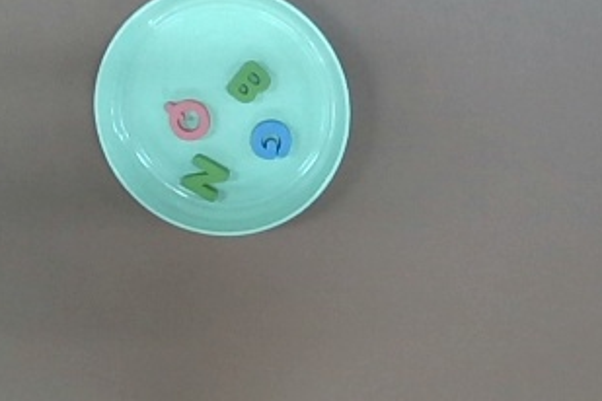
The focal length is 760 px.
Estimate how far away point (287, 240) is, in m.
0.633
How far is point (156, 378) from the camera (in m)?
0.677
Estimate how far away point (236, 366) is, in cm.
66.8
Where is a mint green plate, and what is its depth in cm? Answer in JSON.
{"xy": [217, 168], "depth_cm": 61.3}
